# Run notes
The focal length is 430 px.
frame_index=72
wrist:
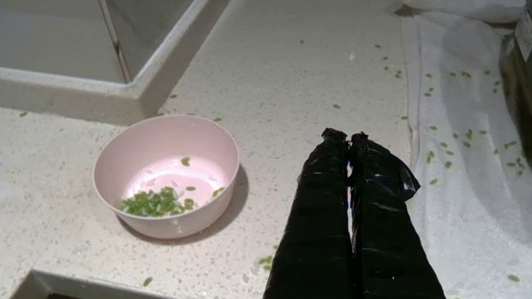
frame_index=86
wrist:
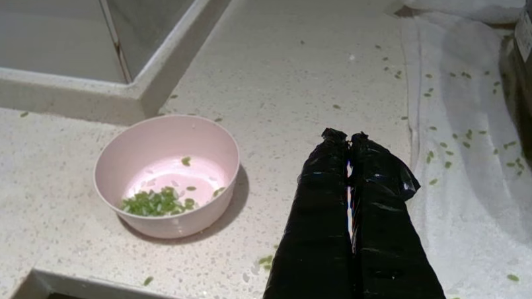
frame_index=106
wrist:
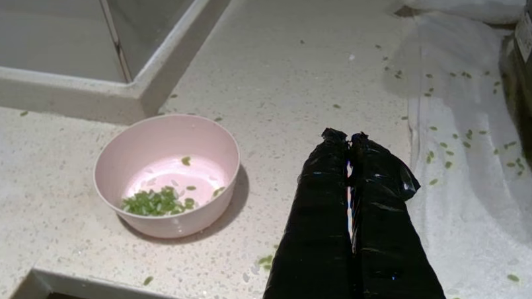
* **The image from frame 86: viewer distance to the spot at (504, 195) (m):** 0.38
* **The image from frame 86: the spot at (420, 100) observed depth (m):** 0.48
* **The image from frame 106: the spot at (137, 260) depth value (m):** 0.35
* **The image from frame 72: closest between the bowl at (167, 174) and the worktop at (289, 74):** bowl
